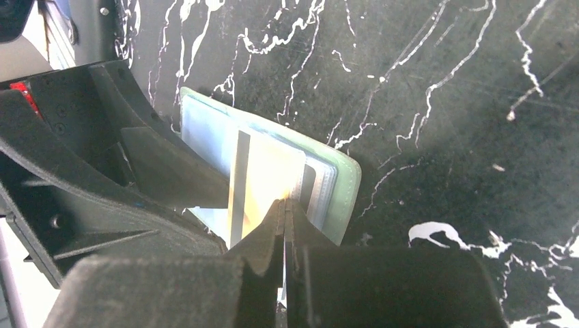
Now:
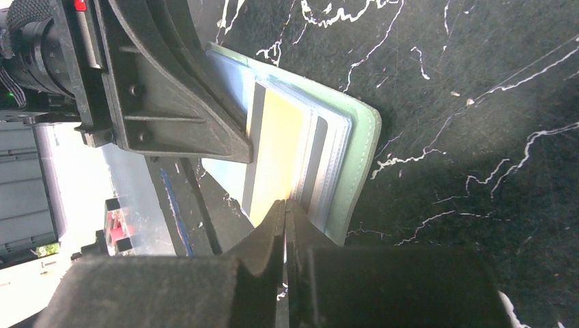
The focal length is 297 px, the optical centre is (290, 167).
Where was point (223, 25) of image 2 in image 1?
[182, 74]
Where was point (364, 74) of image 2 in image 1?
[303, 81]
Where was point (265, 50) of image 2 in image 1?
[220, 85]
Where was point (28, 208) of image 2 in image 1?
out of view
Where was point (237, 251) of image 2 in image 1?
on the gripper
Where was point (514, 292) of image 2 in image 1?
[455, 220]
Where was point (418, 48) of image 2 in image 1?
[337, 51]
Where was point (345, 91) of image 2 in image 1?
[291, 99]
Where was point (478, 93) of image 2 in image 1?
[385, 71]
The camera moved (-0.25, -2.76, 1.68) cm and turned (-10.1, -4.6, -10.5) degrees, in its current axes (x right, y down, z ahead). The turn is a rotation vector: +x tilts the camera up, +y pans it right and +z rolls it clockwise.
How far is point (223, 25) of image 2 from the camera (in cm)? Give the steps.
Same point in image 1: (182, 74)
Lens distortion: small
With the camera's turn undone = (182, 74) rotated by (10.1, 4.6, 10.5) degrees = (225, -2)
Disparity in y = -2 - 25 = -27 px
Pixels from centre = -2 - 167 = -169 px
Depth = (focal length · move down - pixels from centre · move ahead) / disparity = (297 · (-2.76) - (-169) · 1.68) / (-27) = (-819.72 - (-283.92)) / (-27) = -535.8 / (-27) = 19.8 cm
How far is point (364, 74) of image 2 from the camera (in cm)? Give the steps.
Same point in image 1: (303, 81)
Lens distortion: small
With the camera's turn undone = (303, 81) rotated by (10.1, 4.6, 10.5) degrees = (351, 26)
Disparity in y = 26 - 74 = -48 px
Pixels from centre = 26 - 167 = -141 px
Depth = (focal length · move down - pixels from centre · move ahead) / disparity = (297 · (-2.76) - (-141) · 1.68) / (-48) = (-819.72 - (-236.88)) / (-48) = -582.84 / (-48) = 12.1 cm
